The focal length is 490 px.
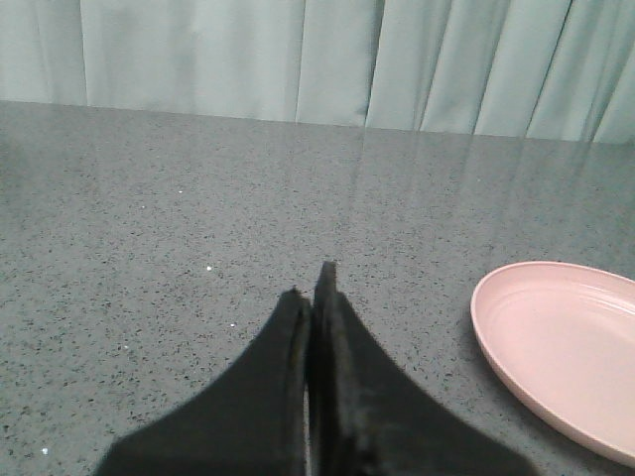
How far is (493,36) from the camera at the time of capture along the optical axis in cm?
74.9

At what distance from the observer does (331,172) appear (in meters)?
0.625

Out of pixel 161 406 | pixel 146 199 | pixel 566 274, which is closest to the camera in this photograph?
pixel 161 406

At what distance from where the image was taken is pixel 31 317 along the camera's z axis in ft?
1.115

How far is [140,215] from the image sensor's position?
477 mm

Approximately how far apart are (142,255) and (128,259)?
1.2 centimetres

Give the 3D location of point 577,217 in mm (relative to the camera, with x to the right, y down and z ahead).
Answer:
(305, 2, 577)

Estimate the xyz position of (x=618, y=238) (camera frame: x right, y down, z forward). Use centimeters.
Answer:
(33.0, 2.5, 54.0)

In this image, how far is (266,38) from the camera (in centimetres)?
72.2

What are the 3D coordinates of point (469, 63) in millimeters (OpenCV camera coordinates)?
(237, -238, 767)

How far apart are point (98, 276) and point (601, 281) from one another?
1.363 feet

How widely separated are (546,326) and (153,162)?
1.503ft

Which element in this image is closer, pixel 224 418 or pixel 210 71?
pixel 224 418

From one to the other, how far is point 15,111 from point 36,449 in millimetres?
594

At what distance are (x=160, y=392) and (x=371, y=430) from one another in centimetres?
26.6

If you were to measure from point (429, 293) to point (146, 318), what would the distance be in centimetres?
22.6

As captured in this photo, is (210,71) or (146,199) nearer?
(146,199)

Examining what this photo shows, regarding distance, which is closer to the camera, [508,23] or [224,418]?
[224,418]

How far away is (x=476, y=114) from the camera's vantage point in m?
0.809

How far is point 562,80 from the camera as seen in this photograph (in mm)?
790

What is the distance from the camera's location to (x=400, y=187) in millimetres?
603

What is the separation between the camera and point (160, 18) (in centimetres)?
69.7

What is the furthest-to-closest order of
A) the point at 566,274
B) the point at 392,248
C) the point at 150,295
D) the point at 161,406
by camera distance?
the point at 392,248 → the point at 566,274 → the point at 150,295 → the point at 161,406
